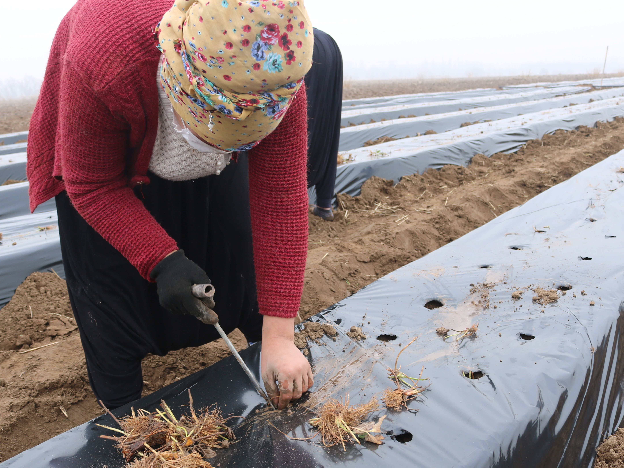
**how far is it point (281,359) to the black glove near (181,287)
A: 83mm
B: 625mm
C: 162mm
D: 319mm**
D

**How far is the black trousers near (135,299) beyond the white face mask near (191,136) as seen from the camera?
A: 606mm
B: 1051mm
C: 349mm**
C

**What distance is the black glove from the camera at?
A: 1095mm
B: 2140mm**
A

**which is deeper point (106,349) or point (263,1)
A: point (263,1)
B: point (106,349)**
B

